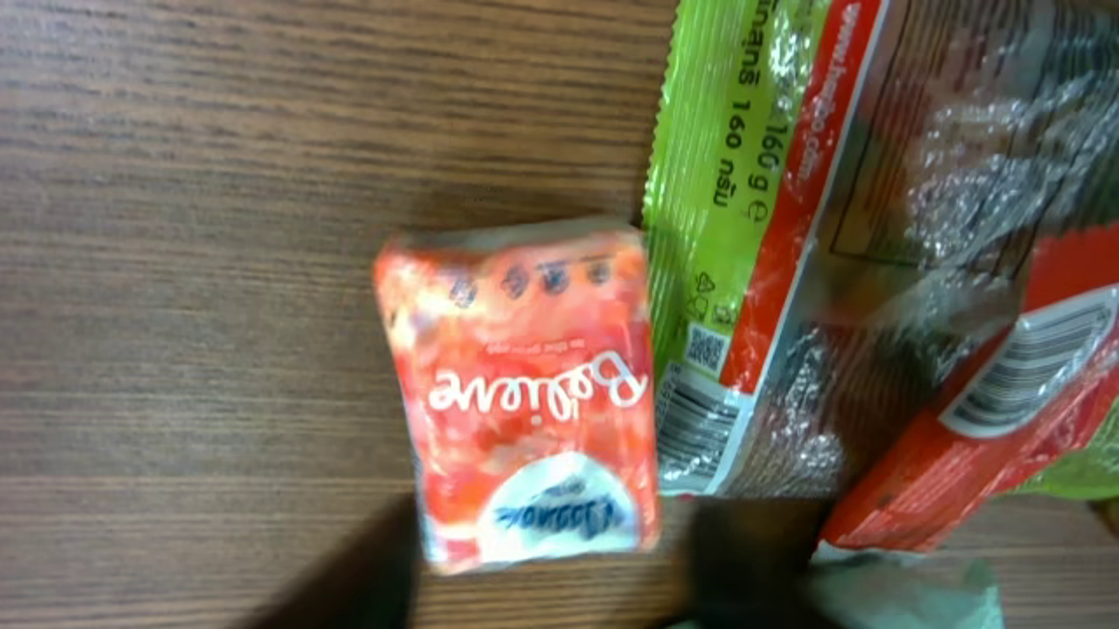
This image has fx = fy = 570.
(1) If you were aiming the camera, would you swing it left or right to put the green packet at [766, 55] dead centre?
A) left
B) right
Solution: B
(2) Suppose the image is a map with north at the bottom. Is the red-orange snack packet at [514, 303] north of the green packet at [766, 55]?
A) yes
B) no
Solution: A
(3) Drawing a vertical line through the red-orange snack packet at [514, 303], how many of the green packet at [766, 55] and the red-orange snack packet at [514, 303] lie strictly to its left in the picture: one or none?
A) one
B) none
Solution: B
(4) Using the usual image convention with the origin at the top-left corner, which has a greater row index: the green packet at [766, 55] or the red-orange snack packet at [514, 303]?
A) the red-orange snack packet
B) the green packet
Solution: A
